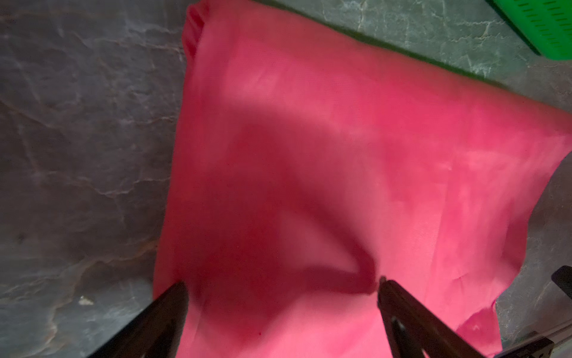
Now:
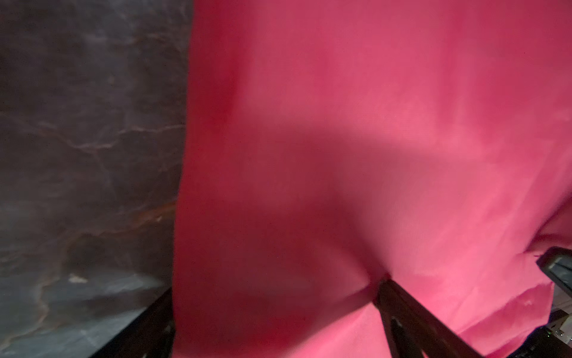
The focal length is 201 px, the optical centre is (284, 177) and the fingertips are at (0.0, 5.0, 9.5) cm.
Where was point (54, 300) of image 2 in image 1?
[63, 321]
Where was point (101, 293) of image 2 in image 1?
[103, 314]
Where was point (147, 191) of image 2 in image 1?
[151, 226]
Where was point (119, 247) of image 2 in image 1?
[124, 273]
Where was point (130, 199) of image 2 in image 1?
[136, 232]
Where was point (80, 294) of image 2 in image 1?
[86, 315]
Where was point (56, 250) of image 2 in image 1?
[73, 276]
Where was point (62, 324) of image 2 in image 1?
[66, 345]
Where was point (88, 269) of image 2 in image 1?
[96, 292]
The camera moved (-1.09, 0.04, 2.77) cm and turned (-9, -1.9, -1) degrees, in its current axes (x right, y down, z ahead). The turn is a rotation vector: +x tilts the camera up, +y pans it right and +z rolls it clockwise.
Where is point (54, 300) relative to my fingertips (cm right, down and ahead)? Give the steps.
In image 1: (63, 321)
Lens distortion: small
With the camera's turn undone = (63, 321) rotated by (9, 1.9, 1) degrees = (94, 271)
Disparity in x = 94 − 54 = 40 px
Pixels from centre = 94 − 284 = -190 px
Depth = (focal length × move right − pixels from centre × move ahead) ÷ disparity = (201 × (-1.09) − (-190) × 2.77) ÷ 40 = (-219.09 − (-526.3)) ÷ 40 = 307.21 ÷ 40 = 7.7 cm
Right of the camera ≈ -8.8 cm
Down from the camera ≈ 4.4 cm
Offset = (right, down, depth) − fingertips = (-8.8, 4.4, 7.7) − (0.0, 5.0, 9.5) = (-8.8, -0.6, -1.8) cm
Between the fingers? no
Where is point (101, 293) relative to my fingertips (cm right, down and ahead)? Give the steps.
In image 1: (103, 314)
Lens distortion: small
With the camera's turn undone = (103, 314) rotated by (9, 1.9, 1) degrees = (127, 266)
Disparity in y = 266 − 293 = -27 px
Pixels from centre = 266 − 177 = 89 px
Depth = (focal length × move down − pixels from centre × move ahead) ÷ disparity = (201 × 0.04 − 89 × 2.77) ÷ (-27) = (8.04 − 246.53) ÷ (-27) = -238.49 ÷ (-27) = 8.8 cm
Right of the camera ≈ -8.1 cm
Down from the camera ≈ 4.8 cm
Offset = (right, down, depth) − fingertips = (-8.1, 4.8, 8.8) − (0.0, 5.0, 9.5) = (-8.1, -0.2, -0.7) cm
Between the fingers? no
